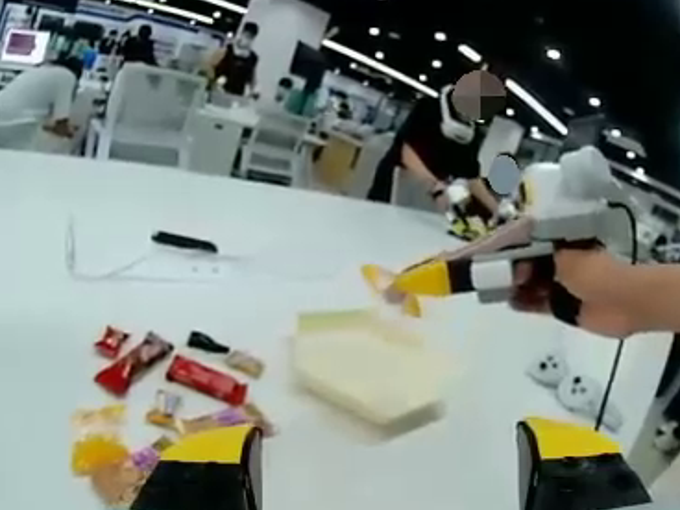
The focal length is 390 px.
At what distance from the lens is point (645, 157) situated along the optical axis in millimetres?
4526

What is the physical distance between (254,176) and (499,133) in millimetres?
4170

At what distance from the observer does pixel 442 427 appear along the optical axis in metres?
0.420

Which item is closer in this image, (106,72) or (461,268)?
(461,268)

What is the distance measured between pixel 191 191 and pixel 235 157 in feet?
7.021

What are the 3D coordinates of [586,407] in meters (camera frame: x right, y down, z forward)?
(0.387, 0.250, 0.503)

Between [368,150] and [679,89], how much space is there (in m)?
3.987

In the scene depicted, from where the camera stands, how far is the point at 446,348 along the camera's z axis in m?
0.609

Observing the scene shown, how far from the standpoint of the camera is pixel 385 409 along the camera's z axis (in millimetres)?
402

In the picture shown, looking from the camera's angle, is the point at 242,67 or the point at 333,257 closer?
the point at 333,257

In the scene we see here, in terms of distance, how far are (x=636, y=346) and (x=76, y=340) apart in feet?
4.267

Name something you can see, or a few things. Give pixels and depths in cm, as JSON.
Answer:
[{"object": "container", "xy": [363, 372], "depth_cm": 47.5}]

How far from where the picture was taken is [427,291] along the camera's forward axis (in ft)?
1.026

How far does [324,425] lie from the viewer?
1.238 ft

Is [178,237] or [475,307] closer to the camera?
[178,237]

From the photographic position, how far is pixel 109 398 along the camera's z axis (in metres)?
0.304

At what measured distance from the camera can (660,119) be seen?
3647 mm

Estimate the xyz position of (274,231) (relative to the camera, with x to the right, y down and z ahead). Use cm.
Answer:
(-14.5, -5.0, 85.7)
